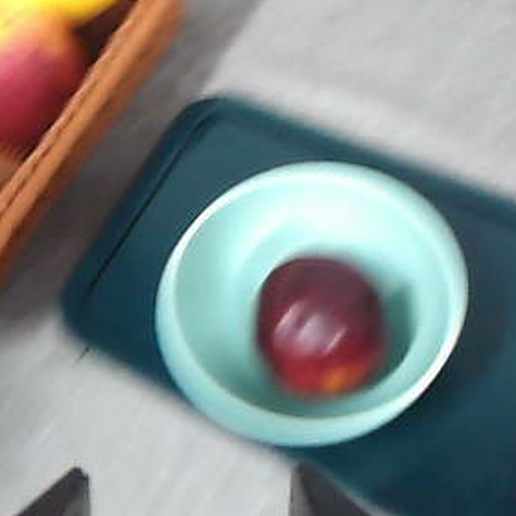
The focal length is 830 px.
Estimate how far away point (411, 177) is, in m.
0.409
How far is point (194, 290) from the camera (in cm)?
36.2
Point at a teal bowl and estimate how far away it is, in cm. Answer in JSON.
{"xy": [328, 209], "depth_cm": 37.6}
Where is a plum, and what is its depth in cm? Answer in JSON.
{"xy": [321, 316], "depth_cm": 32.9}
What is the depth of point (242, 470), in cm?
37.3
